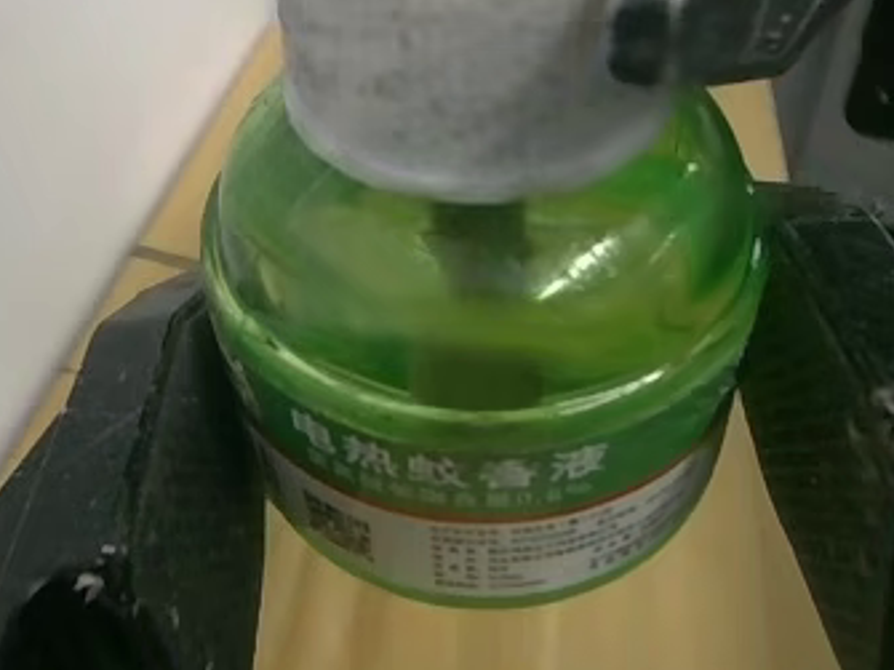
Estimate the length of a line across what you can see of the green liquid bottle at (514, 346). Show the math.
Physical span: about 3.7 cm
Endpoints: (216, 335), (741, 355)
Span in pixels = sqrt((741 - 216)^2 + (355 - 335)^2) = 525 px
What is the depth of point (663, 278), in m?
0.068
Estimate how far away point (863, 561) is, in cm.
6.6
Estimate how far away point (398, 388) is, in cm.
6.8
